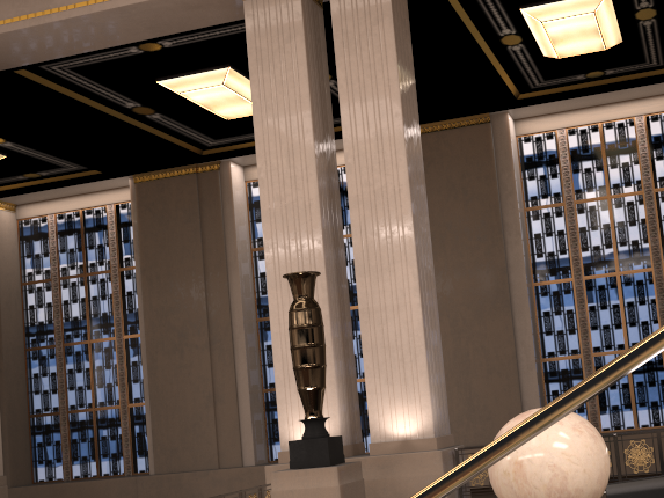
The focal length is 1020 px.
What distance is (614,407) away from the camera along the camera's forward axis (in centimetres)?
1688

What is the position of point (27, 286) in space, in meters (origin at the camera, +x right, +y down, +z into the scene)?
(-6.13, 0.78, 21.34)

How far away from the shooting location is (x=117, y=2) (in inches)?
484

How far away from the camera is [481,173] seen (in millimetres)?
17560

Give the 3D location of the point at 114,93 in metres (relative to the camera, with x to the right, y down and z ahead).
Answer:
(-3.21, -2.30, 15.71)

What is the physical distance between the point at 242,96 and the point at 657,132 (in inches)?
279

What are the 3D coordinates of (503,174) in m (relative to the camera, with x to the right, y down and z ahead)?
(2.96, -1.29, 17.50)

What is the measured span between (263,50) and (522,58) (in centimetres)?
522

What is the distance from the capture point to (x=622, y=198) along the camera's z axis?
17.3 meters

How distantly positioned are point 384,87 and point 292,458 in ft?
13.7

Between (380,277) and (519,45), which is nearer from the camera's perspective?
(380,277)

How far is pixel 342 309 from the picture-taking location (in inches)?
451

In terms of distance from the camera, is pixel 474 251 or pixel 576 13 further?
pixel 474 251

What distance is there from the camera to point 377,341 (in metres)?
10.8

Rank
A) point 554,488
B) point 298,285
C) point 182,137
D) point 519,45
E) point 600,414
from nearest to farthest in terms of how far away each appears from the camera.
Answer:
point 554,488 → point 298,285 → point 519,45 → point 600,414 → point 182,137

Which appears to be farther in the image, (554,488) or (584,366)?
(584,366)

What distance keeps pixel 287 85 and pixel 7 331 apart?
37.6 ft

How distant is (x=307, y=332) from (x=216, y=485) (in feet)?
31.1

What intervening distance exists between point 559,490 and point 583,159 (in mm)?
14386

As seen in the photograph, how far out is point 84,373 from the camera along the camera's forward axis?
67.7ft

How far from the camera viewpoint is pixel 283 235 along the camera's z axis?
1136 centimetres

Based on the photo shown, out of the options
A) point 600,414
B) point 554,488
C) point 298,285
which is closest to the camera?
point 554,488

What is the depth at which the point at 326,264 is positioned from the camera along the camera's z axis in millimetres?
11179
